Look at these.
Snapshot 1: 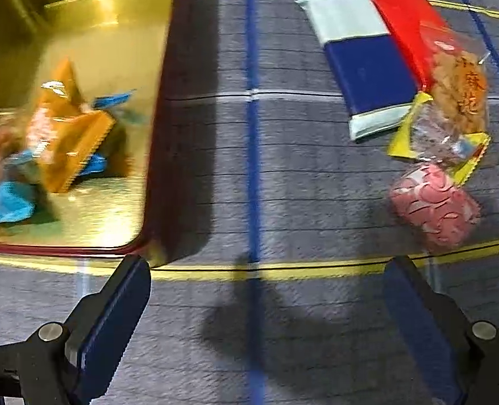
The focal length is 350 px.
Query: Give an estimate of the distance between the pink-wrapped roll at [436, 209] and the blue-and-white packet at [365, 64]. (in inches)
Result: Approximately 4.1 inches.
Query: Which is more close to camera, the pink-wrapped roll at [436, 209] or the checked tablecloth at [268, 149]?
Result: The pink-wrapped roll, it seems.
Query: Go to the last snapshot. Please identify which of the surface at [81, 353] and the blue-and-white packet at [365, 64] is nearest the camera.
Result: The surface at [81, 353] sits closer.
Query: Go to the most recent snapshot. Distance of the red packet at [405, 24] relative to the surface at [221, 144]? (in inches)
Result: I'd say 6.6 inches.
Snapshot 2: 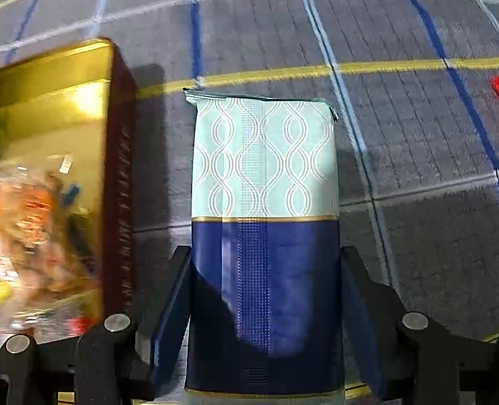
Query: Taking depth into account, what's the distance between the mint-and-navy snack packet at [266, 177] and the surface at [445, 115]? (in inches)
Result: ~7.4 inches
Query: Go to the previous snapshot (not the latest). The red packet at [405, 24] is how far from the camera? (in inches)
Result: Maybe 8.7 inches.
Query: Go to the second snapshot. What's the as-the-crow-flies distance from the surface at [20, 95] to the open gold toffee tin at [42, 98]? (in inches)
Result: 0.8 inches
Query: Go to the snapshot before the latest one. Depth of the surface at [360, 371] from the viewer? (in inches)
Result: The depth is 6.5 inches.
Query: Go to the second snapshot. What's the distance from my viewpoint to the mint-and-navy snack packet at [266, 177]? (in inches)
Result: Around 4.5 inches.
